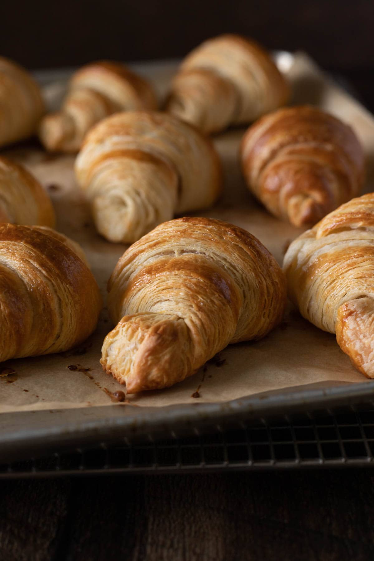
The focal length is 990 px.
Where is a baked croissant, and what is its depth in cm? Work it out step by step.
Location: (188, 300)
Opposite edges: (102, 364), (262, 246)
Span in pixels = sqrt((262 - 102)^2 + (364 - 246)^2) = 199 px
Real span ≈ 9.5 cm
Depth = focal length * real span / span in pixels = 990 * 9.5 / 199 = 47.3 cm
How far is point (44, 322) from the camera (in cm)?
47.0
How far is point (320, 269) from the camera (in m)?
0.491
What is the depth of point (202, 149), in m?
0.608
